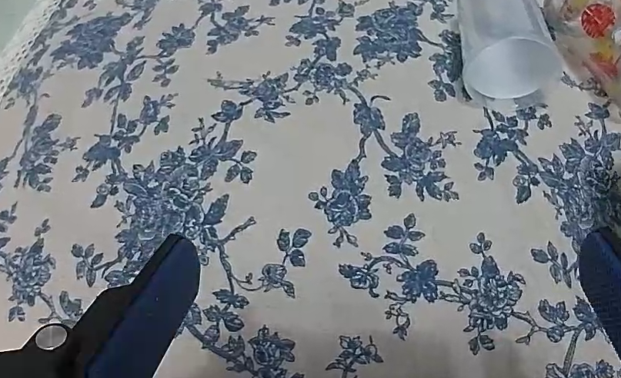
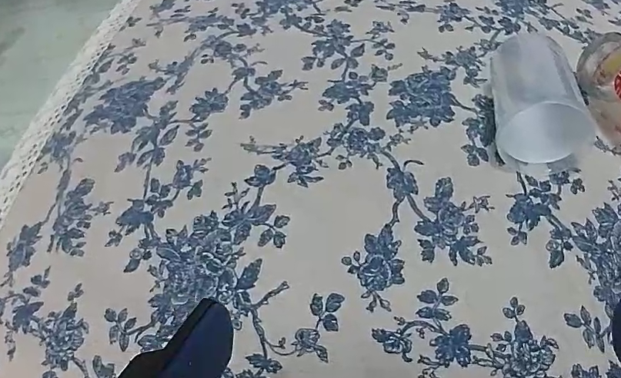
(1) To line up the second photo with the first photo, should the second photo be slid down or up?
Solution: up
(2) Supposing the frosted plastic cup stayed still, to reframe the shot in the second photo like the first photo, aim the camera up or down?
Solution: down
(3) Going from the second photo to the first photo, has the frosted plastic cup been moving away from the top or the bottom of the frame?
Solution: the bottom
